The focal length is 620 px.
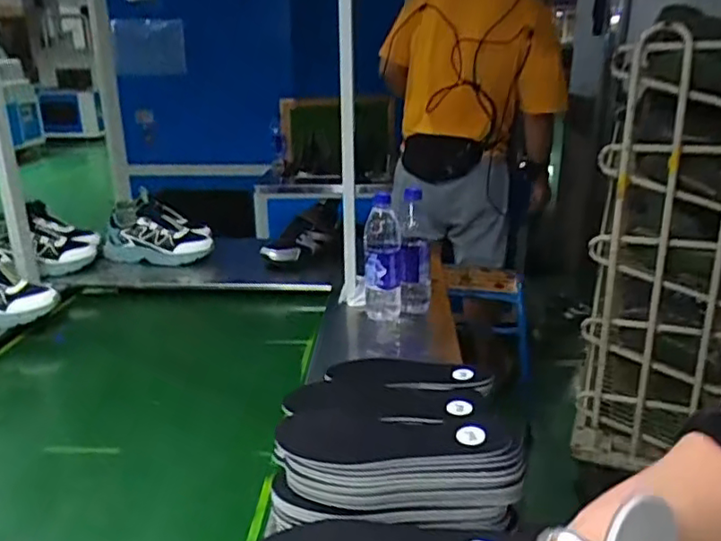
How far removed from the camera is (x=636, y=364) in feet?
4.96

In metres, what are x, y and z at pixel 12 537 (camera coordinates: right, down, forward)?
(-0.366, 0.281, 0.655)

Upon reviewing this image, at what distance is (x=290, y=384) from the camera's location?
2.953 feet

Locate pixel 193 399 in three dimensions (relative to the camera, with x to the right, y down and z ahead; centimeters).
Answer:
(-23.9, 18.5, 89.3)

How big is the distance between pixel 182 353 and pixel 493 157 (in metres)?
1.25

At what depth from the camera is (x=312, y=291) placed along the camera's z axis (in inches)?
48.32

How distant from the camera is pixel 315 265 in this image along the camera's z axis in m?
1.28

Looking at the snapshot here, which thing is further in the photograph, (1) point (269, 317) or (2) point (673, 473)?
(1) point (269, 317)

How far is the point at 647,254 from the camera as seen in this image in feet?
4.63

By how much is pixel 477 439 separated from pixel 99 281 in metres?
0.93

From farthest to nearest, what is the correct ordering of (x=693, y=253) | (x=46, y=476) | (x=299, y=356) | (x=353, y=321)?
(x=693, y=253) → (x=353, y=321) → (x=299, y=356) → (x=46, y=476)

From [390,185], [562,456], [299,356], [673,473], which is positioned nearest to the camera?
[673,473]

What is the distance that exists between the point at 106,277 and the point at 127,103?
42.79 inches

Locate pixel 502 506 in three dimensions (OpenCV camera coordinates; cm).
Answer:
(13.3, 22.2, 58.6)

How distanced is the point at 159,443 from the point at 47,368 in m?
0.39

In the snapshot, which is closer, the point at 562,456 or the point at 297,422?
the point at 297,422

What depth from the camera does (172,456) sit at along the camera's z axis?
77.3 centimetres

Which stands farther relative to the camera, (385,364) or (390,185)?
(390,185)

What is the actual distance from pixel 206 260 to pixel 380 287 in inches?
17.57

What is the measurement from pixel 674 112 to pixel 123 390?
127.0 centimetres

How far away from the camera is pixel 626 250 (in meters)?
1.40

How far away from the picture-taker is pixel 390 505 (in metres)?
0.58

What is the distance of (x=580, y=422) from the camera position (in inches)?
64.99
